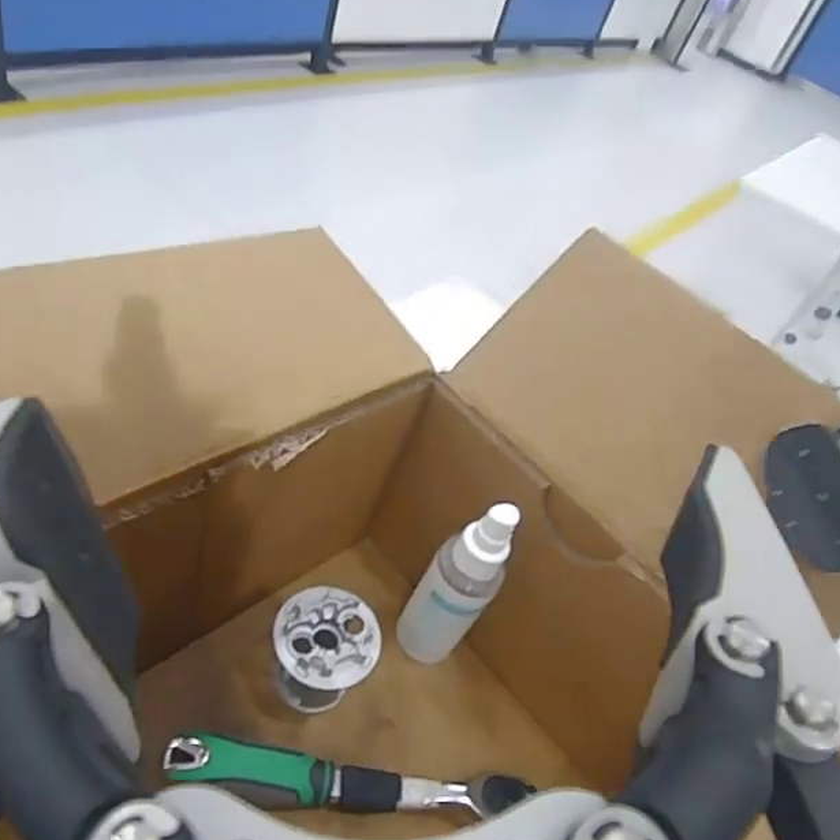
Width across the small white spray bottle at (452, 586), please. 3.8 centimeters, roughly.
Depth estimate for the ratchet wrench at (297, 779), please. Approximately 32.8 centimeters.
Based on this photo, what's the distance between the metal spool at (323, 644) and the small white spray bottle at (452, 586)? About 7.7 centimeters, straight-line.
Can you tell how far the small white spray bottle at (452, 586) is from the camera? Approximately 35.3 centimeters.
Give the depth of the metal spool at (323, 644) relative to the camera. Roughly 35.2 centimeters.
